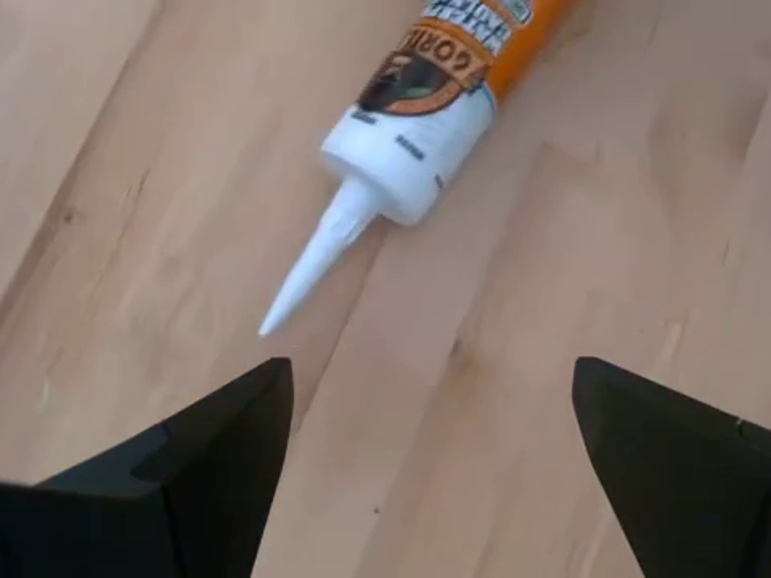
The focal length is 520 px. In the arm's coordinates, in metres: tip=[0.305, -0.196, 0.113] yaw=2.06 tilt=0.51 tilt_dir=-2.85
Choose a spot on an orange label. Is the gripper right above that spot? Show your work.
Orange label: at (473, 42)
Going straight down, the gripper lands at: (385, 379)
Error right in the picture ~ 0.029 m
Error up in the picture ~ 0.124 m
Picture right, in the arm's axes = (cos(yaw), sin(yaw)) = (cos(2.06), sin(2.06)) = (-0.470, 0.883)
Picture up, in the arm's axes = (-sin(yaw), cos(yaw)) = (-0.883, -0.470)
Move = error right * picture right + error up * picture up = 0.029 * (-0.470, 0.883) + 0.124 * (-0.883, -0.470) = (-0.123, -0.033) m
Target = tip + move = (0.305, -0.196) + (-0.123, -0.033) = (0.182, -0.229) m
Distance to move = sqrt((-0.123)**2 + (-0.033)**2) = 0.127 m
Lined up (within 0.02 m)? 0.127 >= 0.02, so no
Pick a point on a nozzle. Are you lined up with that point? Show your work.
Nozzle: at (350, 211)
Going straight down, the gripper lands at: (385, 379)
Error right in the picture ~ -0.016 m
Error up in the picture ~ 0.064 m
Picture right, in the arm's axes = (cos(yaw), sin(yaw)) = (cos(2.06), sin(2.06)) = (-0.470, 0.883)
Picture up, in the arm's axes = (-sin(yaw), cos(yaw)) = (-0.883, -0.470)
Move = error right * picture right + error up * picture up = -0.016 * (-0.470, 0.883) + 0.064 * (-0.883, -0.470) = (-0.049, -0.044) m
Target = tip + move = (0.305, -0.196) + (-0.049, -0.044) = (0.256, -0.240) m
Distance to move = sqrt((-0.049)**2 + (-0.044)**2) = 0.066 m
Lined up (within 0.02 m)? 0.066 >= 0.02, so no
